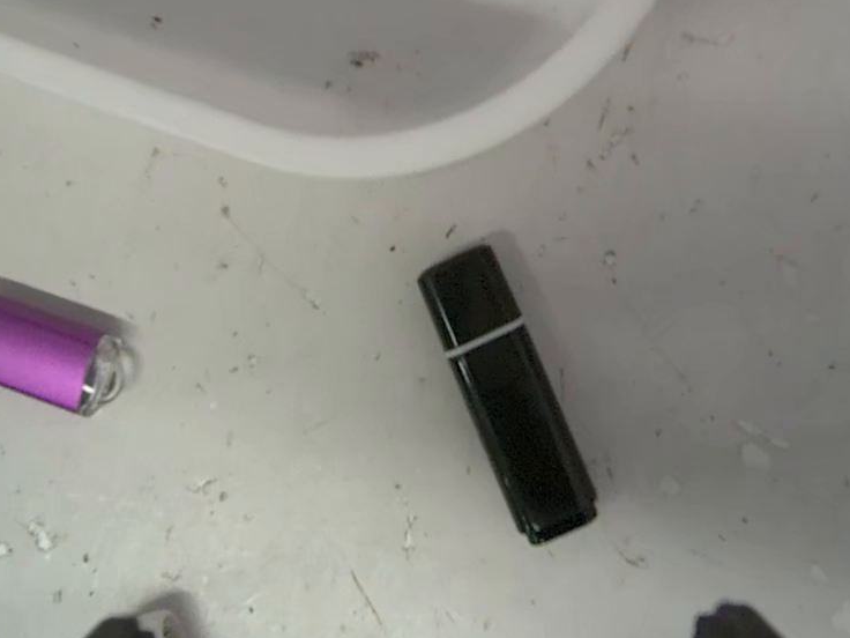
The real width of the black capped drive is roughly 1.8 cm.
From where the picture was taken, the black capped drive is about 16.2 cm away.
